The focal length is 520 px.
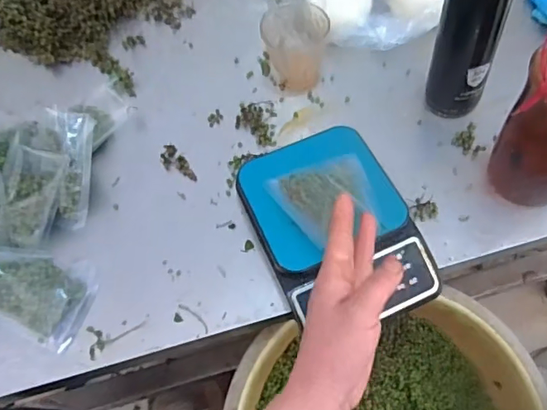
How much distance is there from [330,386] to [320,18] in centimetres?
47.6

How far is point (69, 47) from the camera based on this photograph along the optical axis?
0.736 metres

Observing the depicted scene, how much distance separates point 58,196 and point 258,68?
0.999ft

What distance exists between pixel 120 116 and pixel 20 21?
218mm

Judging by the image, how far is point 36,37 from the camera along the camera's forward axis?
0.730 metres

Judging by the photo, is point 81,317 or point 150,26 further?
point 150,26

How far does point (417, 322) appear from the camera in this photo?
0.665m

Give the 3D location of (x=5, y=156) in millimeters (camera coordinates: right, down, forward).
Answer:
(-301, -55, 599)

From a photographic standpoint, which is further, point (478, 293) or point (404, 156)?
point (478, 293)

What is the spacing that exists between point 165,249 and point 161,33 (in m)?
0.345

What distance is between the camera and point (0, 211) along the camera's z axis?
57.2cm

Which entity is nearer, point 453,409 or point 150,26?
point 453,409

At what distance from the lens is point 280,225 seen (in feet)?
1.662

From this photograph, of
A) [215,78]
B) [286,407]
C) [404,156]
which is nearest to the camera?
[286,407]

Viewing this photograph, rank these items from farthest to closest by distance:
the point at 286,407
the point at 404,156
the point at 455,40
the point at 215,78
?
the point at 215,78, the point at 404,156, the point at 455,40, the point at 286,407

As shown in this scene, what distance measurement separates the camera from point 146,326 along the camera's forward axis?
1.773 ft

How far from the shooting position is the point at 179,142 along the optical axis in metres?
0.659

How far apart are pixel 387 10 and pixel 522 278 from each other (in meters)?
0.435

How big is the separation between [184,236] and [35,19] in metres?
0.393

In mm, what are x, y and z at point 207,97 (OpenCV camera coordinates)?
(-87, -143, 691)

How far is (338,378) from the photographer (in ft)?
1.119

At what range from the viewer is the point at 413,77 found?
666mm

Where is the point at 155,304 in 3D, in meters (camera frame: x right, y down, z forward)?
(-0.124, 0.105, 0.550)
